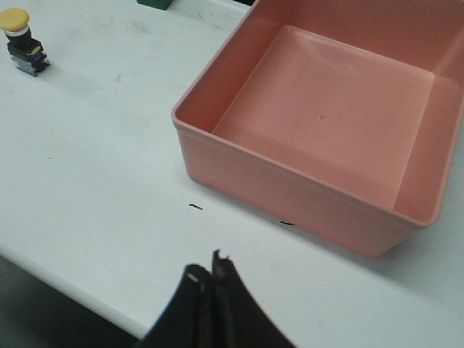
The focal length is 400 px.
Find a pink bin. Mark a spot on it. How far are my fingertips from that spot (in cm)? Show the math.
Where the fingertips would meet: pixel (213, 293), depth: about 11.7 cm
Pink bin: pixel (321, 117), depth: about 49.1 cm
Forward = object depth - fingertip depth = 49.1 - 11.7 = 37.4 cm
Right of the fingertips: about 14.2 cm
Down from the fingertips: about -11.4 cm
Distance = sqrt(forward^2 + right^2 + down^2) = sqrt(37.4^2 + 14.2^2 + (-11.4)^2) = 41.6 cm
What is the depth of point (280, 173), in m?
0.342
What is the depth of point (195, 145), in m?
0.376
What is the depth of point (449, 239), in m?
0.410
